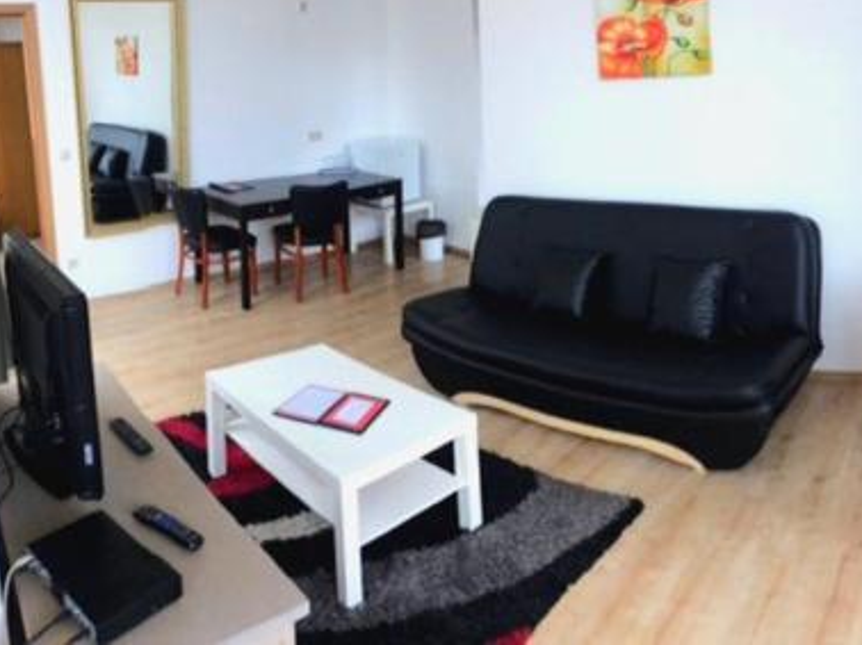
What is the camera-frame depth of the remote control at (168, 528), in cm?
207.4
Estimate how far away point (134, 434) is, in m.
2.523
